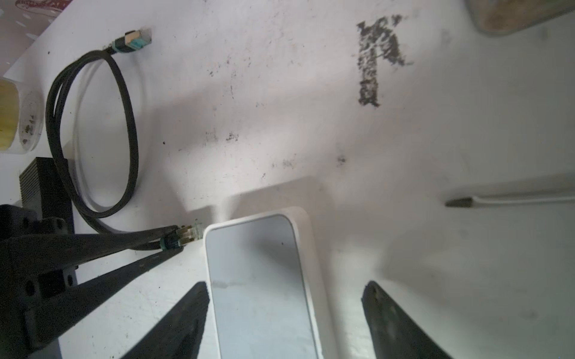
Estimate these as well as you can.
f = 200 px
**Question:** In this image, which is closer: the spot at pixel (226, 212) or the spot at pixel (181, 94)?
**Answer:** The spot at pixel (226, 212) is the nearer one.

**Question:** In this picture, how far from the camera is the spot at pixel (440, 164) (mm)?
**Answer:** About 98mm from the camera.

**Question:** camera to the spot at pixel (127, 320) longer than camera to the spot at pixel (479, 95)?
**Answer:** yes

